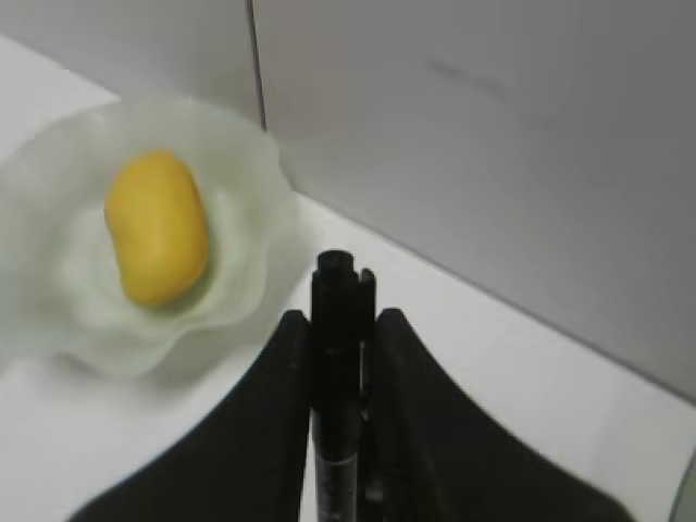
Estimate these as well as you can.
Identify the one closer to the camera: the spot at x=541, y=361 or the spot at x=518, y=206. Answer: spot at x=518, y=206
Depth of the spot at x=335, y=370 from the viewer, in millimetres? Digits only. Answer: 114
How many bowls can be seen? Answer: There is one bowl.
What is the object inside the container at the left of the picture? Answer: It is a rounded, oblong yellow object that looks like a piece of fruit or a toy one.
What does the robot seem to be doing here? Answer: It seems to be picking up or placing an object on the white surface, though the exact task isn't clear.
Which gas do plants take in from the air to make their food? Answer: Carbon dioxide
